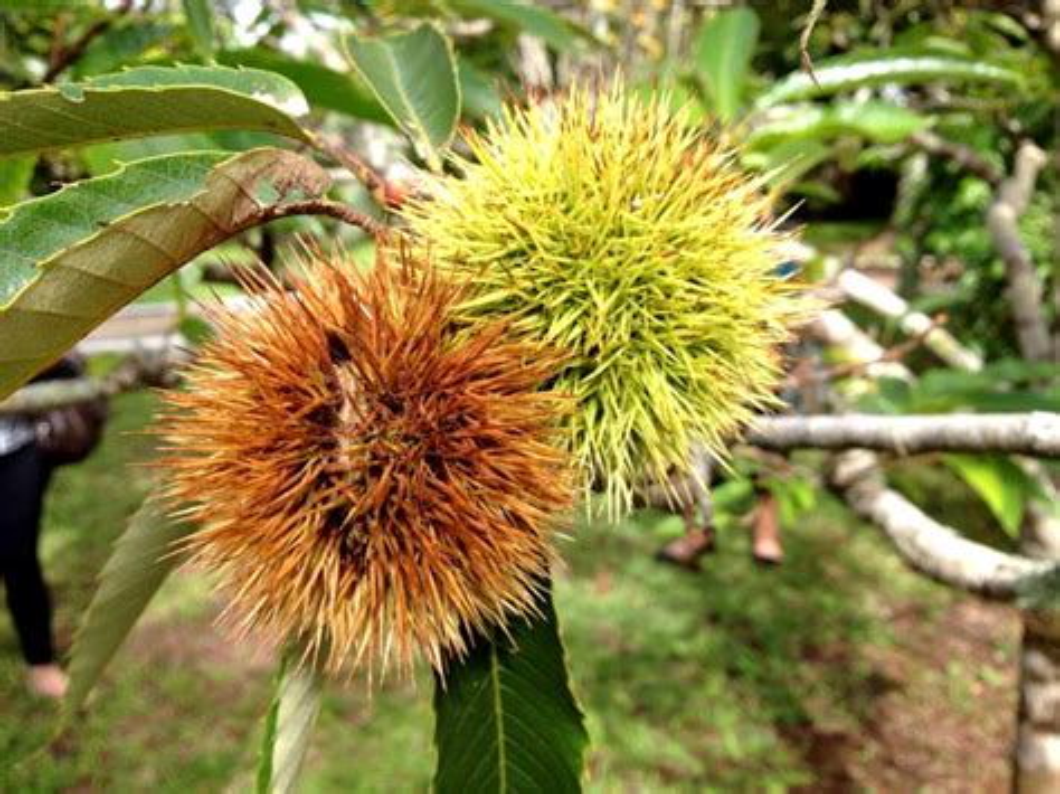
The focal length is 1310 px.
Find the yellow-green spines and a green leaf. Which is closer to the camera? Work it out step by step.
Yellow-green spines: at (620, 273), depth ≈ 23.7 cm
Green leaf: at (884, 74), depth ≈ 36.3 cm
Depths: 23.7 < 36.3
Closer: yellow-green spines
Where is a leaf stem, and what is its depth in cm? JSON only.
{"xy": [329, 211], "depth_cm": 23.2}
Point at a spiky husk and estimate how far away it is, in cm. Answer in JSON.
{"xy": [367, 468], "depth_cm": 22.5}
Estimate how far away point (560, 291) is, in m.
0.237
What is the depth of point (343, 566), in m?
0.230
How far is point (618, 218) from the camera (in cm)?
23.7
